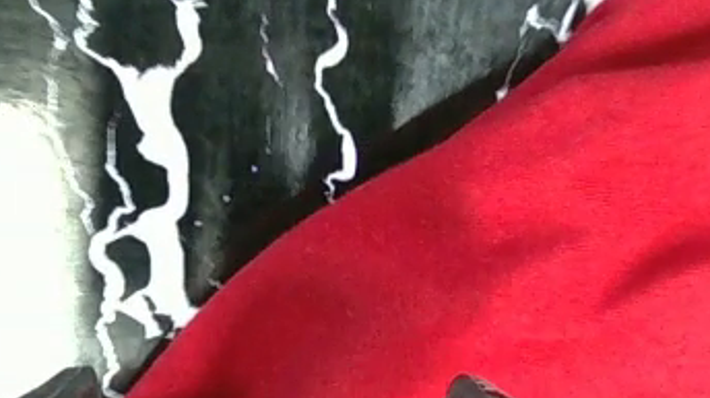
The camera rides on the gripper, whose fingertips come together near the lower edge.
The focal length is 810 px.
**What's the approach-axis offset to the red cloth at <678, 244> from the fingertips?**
1.5 in

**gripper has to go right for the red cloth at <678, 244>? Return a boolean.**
true

